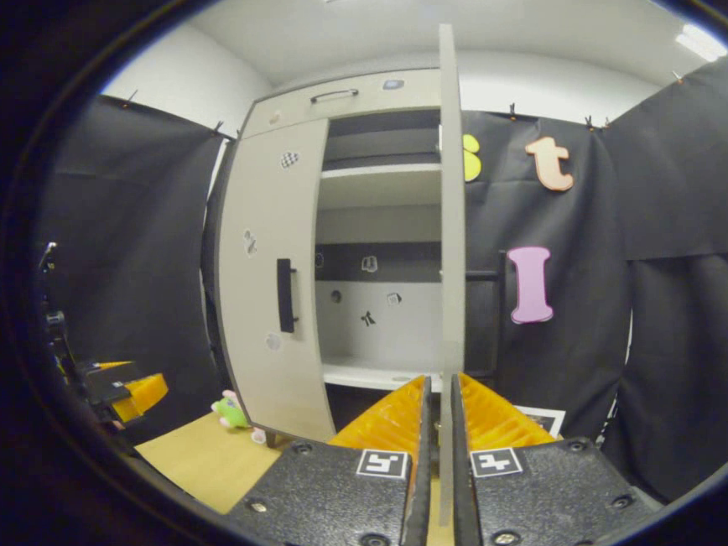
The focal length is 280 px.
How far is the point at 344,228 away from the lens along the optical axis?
76.1 cm

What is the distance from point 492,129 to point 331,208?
797 millimetres

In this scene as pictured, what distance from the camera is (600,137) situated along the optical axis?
0.709 m

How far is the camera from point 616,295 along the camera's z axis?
0.703 metres

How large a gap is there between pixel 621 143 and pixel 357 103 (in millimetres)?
1072

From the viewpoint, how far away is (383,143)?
620 mm

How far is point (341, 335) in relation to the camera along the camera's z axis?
781 mm

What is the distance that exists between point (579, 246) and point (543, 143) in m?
0.519

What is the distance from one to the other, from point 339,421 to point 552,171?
3.945 ft

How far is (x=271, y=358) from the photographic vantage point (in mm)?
540

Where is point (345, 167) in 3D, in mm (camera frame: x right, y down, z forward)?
(-68, -339, 722)

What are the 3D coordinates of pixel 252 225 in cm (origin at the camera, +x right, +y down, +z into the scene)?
(-24.4, -11.2, 54.0)

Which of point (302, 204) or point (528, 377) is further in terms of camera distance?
point (528, 377)

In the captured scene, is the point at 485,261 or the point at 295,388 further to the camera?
the point at 485,261

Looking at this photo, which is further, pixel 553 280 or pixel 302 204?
pixel 553 280

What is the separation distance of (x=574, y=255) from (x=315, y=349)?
0.954m

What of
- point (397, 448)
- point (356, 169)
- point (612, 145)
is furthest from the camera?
point (612, 145)

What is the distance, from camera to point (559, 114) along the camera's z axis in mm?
803

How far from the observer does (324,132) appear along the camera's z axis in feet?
1.622

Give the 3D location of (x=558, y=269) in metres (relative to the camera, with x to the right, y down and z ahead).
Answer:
(0.694, -0.014, 0.791)

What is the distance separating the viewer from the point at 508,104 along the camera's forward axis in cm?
89.1

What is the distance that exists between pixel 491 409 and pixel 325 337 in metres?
0.747

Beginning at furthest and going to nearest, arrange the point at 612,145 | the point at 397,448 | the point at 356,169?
the point at 612,145 → the point at 356,169 → the point at 397,448
